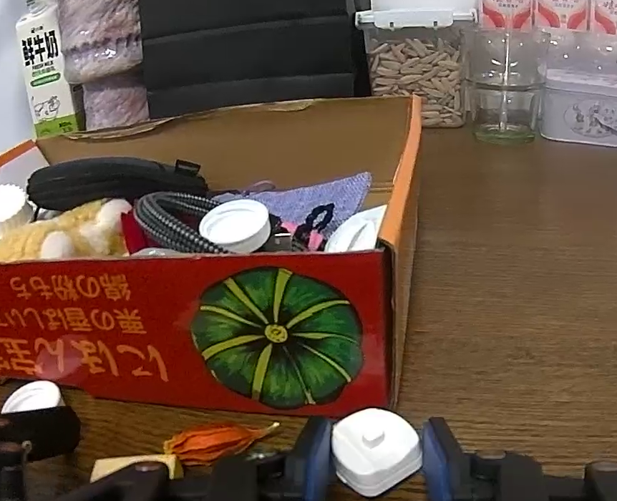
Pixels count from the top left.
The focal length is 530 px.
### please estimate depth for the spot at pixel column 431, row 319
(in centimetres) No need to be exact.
About 24 cm

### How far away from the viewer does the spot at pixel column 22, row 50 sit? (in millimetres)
About 652 mm

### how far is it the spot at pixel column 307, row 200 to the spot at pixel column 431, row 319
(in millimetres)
About 114 mm

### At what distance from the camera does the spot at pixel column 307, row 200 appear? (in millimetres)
About 320 mm

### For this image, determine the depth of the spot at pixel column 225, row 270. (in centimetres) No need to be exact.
About 17 cm

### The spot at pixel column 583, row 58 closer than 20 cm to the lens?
No

